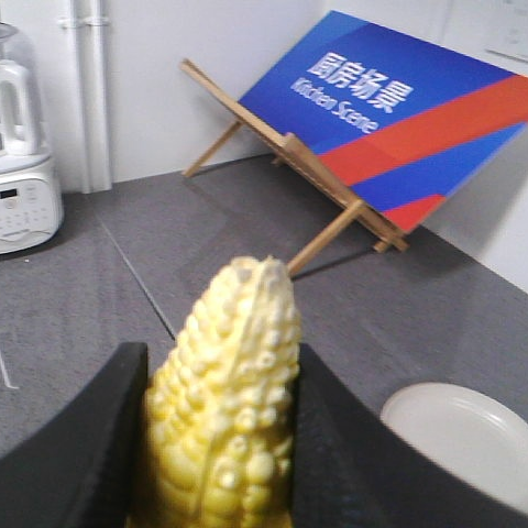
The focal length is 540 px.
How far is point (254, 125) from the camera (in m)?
0.871
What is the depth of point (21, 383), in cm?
72.8
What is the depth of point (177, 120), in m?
1.188
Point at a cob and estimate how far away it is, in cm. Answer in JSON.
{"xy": [218, 428], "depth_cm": 8.3}
